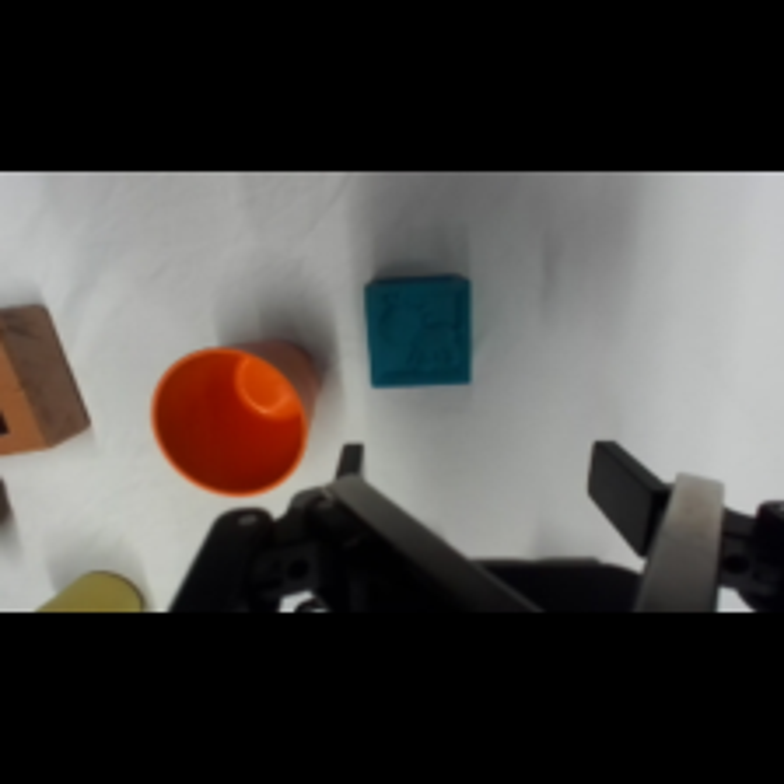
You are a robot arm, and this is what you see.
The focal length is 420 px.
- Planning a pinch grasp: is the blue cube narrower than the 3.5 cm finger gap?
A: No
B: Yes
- A
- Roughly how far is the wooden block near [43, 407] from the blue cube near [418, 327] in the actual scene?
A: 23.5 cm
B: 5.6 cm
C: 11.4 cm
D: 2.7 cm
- A
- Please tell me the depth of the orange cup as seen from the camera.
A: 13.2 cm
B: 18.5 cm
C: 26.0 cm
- C
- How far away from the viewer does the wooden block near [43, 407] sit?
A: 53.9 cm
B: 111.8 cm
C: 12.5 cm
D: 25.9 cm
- D
